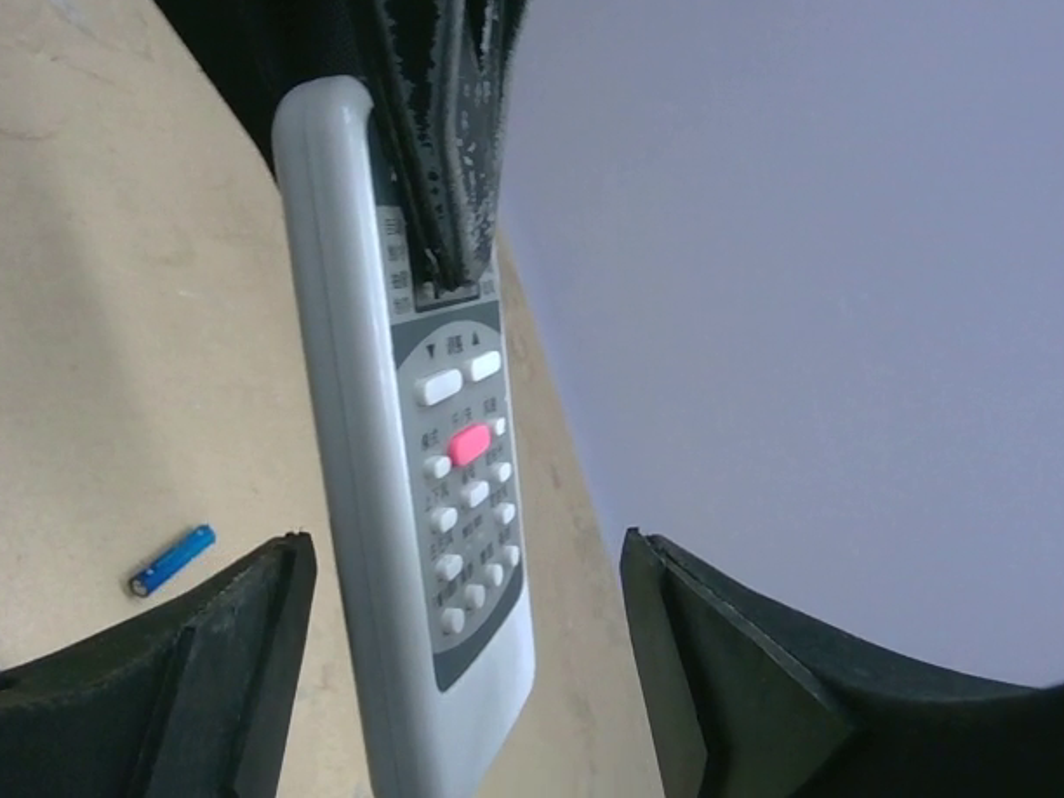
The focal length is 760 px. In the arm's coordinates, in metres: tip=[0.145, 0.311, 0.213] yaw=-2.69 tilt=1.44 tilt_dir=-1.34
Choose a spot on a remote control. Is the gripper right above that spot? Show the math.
Remote control: at (421, 485)
Spot straight below the gripper: (468, 524)
Offset right in the image ~ -0.021 m
Offset up in the image ~ 0.000 m
Image right, in the arm's axes = (cos(yaw), sin(yaw)) = (cos(-2.69), sin(-2.69)) = (-0.900, -0.436)
Image up, in the arm's axes = (-sin(yaw), cos(yaw)) = (0.436, -0.900)
Move = offset right * image right + offset up * image up = -0.021 * (-0.900, -0.436) + 0.000 * (0.436, -0.900) = (0.019, 0.009) m
New position = tip + move = (0.145, 0.311) + (0.019, 0.009) = (0.164, 0.320) m
Distance to move = sqrt(0.019**2 + 0.009**2) = 0.021 m
Lined up (within 0.02 m)? 0.021 >= 0.02, so no
